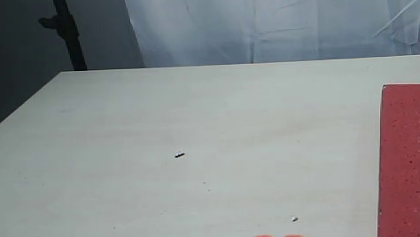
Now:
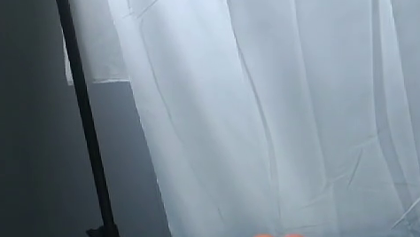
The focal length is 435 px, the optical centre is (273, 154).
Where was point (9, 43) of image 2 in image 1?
out of view
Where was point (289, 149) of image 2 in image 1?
out of view
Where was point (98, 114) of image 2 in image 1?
out of view
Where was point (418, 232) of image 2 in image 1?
[401, 42]
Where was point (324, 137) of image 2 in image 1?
out of view
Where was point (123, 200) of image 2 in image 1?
out of view
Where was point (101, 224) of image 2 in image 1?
[55, 13]
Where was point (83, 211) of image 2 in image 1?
out of view
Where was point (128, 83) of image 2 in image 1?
out of view
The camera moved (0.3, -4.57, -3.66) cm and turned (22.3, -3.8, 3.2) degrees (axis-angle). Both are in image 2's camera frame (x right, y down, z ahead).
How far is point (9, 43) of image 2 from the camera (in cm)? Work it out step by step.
Match in image 1: out of view, so can't triangulate
Estimated depth ≈ 80.4 cm
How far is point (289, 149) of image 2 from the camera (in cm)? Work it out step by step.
Match in image 1: out of view, so can't triangulate
Estimated depth ≈ 74.0 cm
